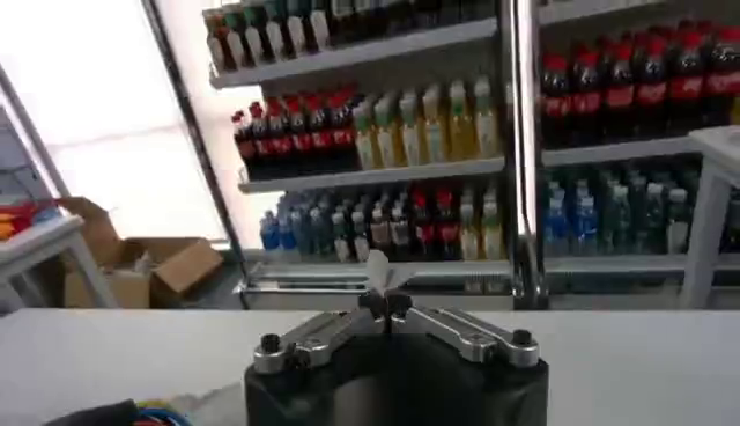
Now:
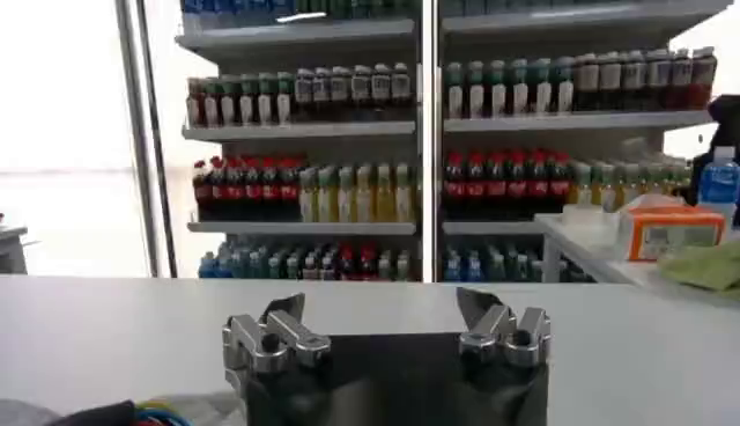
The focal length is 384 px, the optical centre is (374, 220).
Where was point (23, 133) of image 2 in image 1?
[75, 102]
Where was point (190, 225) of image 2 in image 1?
[241, 186]
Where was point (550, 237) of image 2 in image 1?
[715, 164]
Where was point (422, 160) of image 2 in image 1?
[509, 71]
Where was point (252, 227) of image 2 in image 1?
[307, 182]
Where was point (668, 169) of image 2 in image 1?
out of view
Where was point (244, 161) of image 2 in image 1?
[287, 104]
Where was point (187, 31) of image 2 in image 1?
out of view
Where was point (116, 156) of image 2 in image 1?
[160, 111]
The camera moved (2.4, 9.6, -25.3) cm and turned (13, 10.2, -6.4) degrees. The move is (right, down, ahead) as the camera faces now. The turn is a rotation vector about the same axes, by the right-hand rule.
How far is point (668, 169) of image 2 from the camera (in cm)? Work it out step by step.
In image 1: out of view, so can't triangulate
Depth ≈ 127.1 cm
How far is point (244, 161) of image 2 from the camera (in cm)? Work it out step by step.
In image 1: (287, 104)
Lens distortion: small
Without the rotation = (287, 104) rotated by (-13, -10.2, 6.4) degrees = (226, 178)
Shift in x = 226 − 244 = -18 px
Pixels from centre = 226 − 374 = -148 px
Depth = (focal length × move right − pixels from centre × move ahead) / shift = (384 × 2.4 − (-148) × (-25.3)) / (-18) = (921.6 − 3744.4) / (-18) = -2822.8 / (-18) = 156.8 cm
